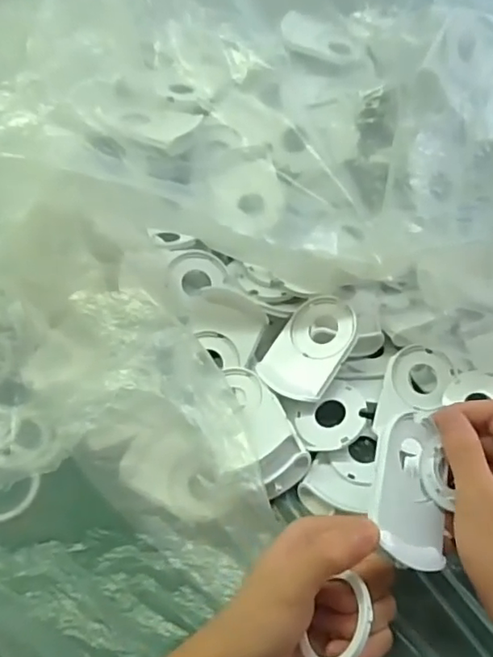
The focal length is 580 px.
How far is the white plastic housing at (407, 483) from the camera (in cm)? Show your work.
Endpoints: (426, 415), (403, 567)
True size ~ 8.6 cm
Size in the image = sqrt((426 - 403)**2 + (567 - 415)**2) = 154 px
Distance = focal length * true size / size in the image = 580 * 8.6 / 154 = 32.4 cm
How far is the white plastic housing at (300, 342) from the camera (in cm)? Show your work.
Endpoints: (344, 303), (278, 395)
True size ~ 8.6 cm
Size in the image = sqrt((344 - 278)**2 + (395 - 303)**2) = 113 px
Distance = focal length * true size / size in the image = 580 * 8.6 / 113 = 44.1 cm
